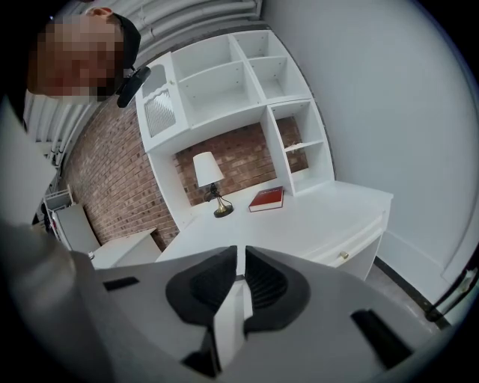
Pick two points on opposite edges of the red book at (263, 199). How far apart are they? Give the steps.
Real size ≈ 17.5 cm
Endpoints: (251, 201), (283, 196)
Apparent size = √((283 − 251)² + (201 − 196)²) = 32 px
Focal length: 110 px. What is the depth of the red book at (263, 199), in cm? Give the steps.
Depth = focal length × real size ÷ apparent size = 110 × 17.5 ÷ 32 = 60.2 cm
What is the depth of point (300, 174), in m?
0.80
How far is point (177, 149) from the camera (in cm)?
71.7
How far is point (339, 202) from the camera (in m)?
0.38
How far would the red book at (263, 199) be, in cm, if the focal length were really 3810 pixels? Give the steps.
Depth = focal length × real size ÷ apparent size = 3810 × 17.5 ÷ 32 = 2083.6 cm
